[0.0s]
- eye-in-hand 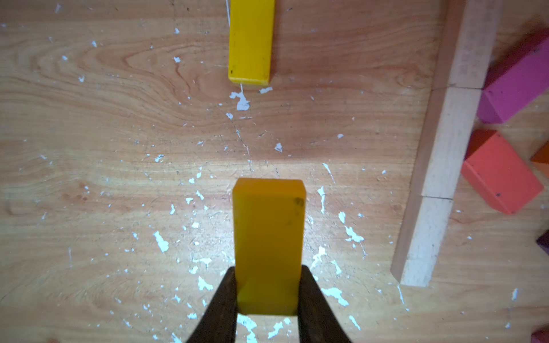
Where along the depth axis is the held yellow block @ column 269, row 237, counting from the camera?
76 millimetres
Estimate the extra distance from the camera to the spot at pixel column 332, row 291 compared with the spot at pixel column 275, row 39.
42 millimetres
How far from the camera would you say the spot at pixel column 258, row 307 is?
84 millimetres
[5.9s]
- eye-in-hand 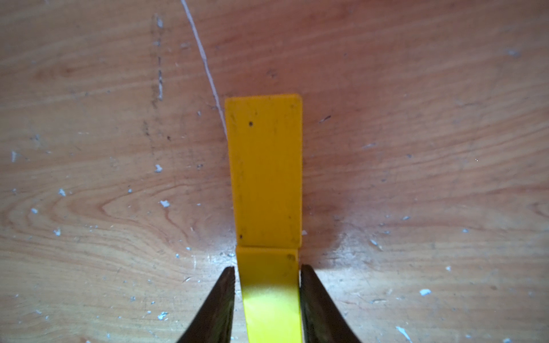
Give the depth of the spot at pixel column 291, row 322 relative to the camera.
88 millimetres
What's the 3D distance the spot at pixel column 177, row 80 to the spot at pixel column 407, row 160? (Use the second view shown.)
107 millimetres
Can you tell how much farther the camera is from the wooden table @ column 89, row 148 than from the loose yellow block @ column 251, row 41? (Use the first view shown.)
33 millimetres
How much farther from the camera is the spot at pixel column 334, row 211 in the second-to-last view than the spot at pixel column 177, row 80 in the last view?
81 millimetres
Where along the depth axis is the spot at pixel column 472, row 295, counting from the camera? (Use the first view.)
182 millimetres
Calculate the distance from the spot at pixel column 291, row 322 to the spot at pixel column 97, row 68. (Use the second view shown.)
145 millimetres
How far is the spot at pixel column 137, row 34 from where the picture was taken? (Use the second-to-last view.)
145 millimetres
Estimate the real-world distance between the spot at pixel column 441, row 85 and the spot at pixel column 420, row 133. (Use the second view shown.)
18 millimetres
